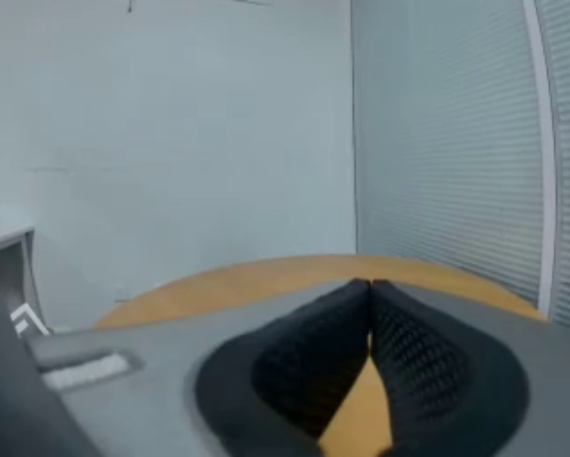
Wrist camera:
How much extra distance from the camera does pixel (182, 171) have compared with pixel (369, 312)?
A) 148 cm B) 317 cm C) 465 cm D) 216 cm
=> A)
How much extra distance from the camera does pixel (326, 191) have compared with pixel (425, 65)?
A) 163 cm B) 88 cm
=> B)
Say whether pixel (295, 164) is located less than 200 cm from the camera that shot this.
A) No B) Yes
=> B)
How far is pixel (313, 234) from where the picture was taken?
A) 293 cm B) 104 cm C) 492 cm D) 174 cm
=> D)
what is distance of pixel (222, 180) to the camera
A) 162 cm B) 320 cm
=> A)
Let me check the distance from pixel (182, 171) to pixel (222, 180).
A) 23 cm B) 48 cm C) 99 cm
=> A)
